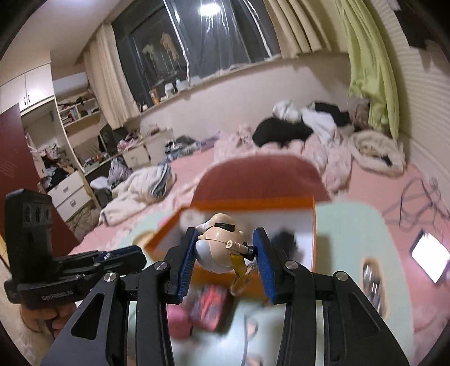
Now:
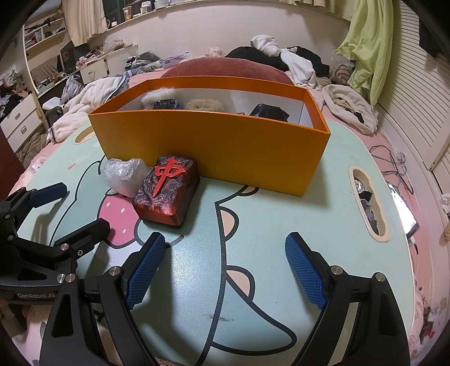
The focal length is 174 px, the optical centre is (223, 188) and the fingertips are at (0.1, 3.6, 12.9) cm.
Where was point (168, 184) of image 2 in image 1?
[210, 310]
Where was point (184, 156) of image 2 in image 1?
[220, 285]
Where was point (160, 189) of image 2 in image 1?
[205, 313]
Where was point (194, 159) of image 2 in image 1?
[227, 288]
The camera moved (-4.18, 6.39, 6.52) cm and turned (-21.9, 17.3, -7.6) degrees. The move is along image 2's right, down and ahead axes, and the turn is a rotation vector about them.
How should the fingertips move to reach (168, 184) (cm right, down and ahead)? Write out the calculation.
Same point in image 1: (210, 310)
Lens distortion: too large to triangulate
Depth ≈ 12.2 cm
Right of the camera ≈ -4.1 cm
Down from the camera ≈ -0.3 cm
Offset = (right, down, depth) - fingertips = (-4.1, -0.3, 12.2) - (0.1, 3.6, 12.9) = (-4.2, -3.9, -0.7) cm
Between the fingers? no
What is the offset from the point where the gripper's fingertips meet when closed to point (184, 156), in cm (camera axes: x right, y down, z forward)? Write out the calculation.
Same point in image 1: (220, 285)
Lens distortion: too large to triangulate
Depth ≈ 14.3 cm
Right of the camera = (x - centre x) * depth / focal length = (184 - 223) * 14.3 / 174 = -3.2 cm
Down from the camera = (y - centre y) * depth / focal length = (156 - 188) * 14.3 / 174 = -2.6 cm
Offset = (right, down, depth) - fingertips = (-3.2, -2.6, 14.3) - (0.1, 3.6, 12.9) = (-3.3, -6.2, 1.4) cm
Between the fingers? no
